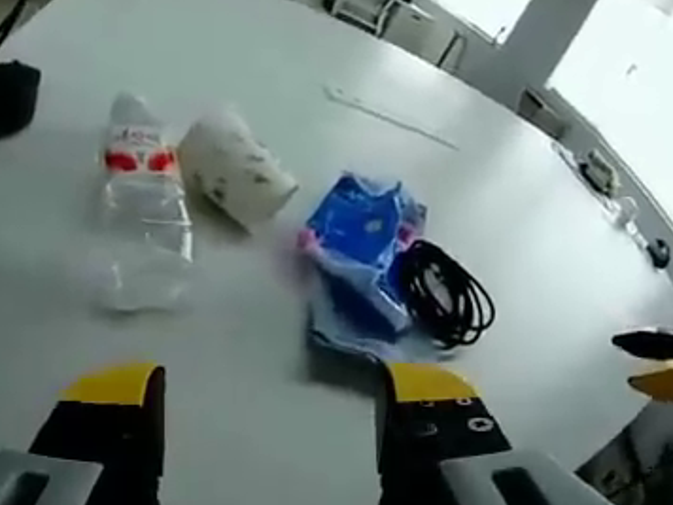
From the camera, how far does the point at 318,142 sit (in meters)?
0.456

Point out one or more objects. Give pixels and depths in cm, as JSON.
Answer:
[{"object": "white table", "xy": [222, 483], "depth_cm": 18.0}]

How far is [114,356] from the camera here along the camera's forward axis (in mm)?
190

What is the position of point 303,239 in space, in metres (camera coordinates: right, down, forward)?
(-0.024, -0.009, 0.285)

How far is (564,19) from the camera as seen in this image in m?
2.434

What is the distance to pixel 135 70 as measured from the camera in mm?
364

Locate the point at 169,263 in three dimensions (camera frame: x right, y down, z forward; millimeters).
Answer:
(-109, 9, 247)

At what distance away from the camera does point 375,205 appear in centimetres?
36.2

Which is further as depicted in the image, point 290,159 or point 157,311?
point 290,159

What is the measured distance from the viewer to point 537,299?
19.21 inches

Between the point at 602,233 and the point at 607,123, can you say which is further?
the point at 607,123

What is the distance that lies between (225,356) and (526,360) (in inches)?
12.64

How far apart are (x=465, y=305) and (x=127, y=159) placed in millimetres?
316

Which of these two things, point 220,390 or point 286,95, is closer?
point 220,390

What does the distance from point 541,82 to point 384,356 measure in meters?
3.242

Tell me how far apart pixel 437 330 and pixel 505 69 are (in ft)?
11.167

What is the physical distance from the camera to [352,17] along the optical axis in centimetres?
310.3

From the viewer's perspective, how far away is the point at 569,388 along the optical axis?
398mm
